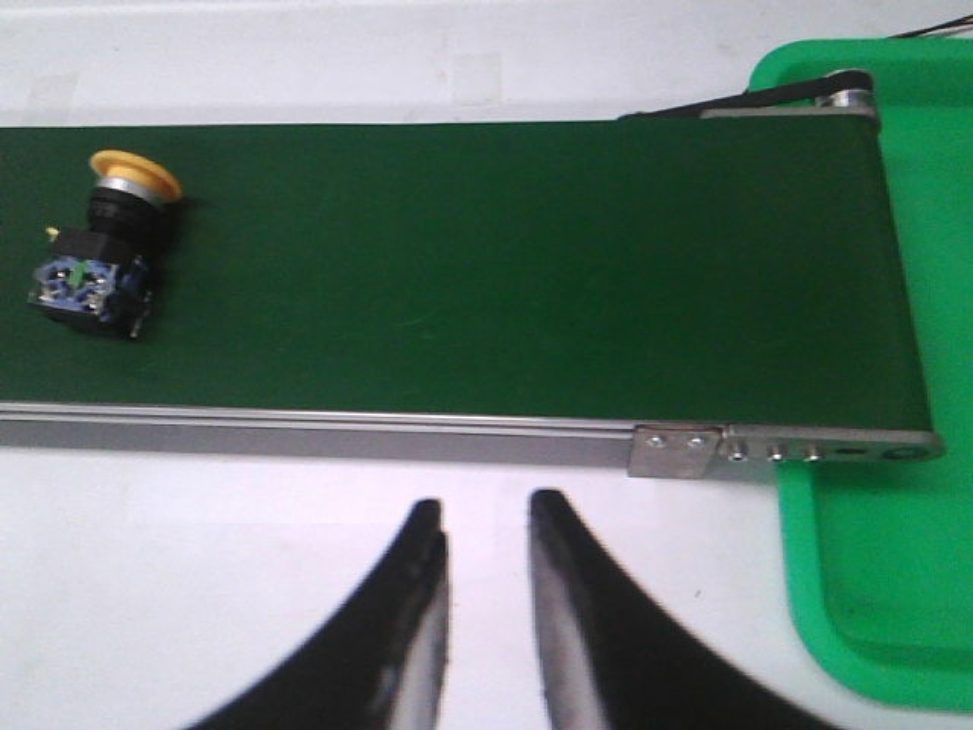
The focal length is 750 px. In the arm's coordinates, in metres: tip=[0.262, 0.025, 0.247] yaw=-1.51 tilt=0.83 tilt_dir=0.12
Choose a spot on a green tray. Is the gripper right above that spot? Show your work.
Green tray: at (876, 536)
Where the gripper would land: (532, 650)
Gap right in the image ≈ 0.151 m
Gap up in the image ≈ 0.050 m
Image right, in the arm's axes = (cos(yaw), sin(yaw)) = (cos(-1.51), sin(-1.51)) = (0.061, -0.998)
Image up, in the arm's axes = (-sin(yaw), cos(yaw)) = (0.998, 0.061)
Move = gap right * image right + gap up * image up = 0.151 * (0.061, -0.998) + 0.050 * (0.998, 0.061) = (0.059, -0.148) m
New position = tip + move = (0.262, 0.025) + (0.059, -0.148) = (0.321, -0.123) m
Length of the move = sqrt(0.059^2 + (-0.148)^2) = 0.159 m
Lined up (within 0.02 m)? 0.159 >= 0.02, so no
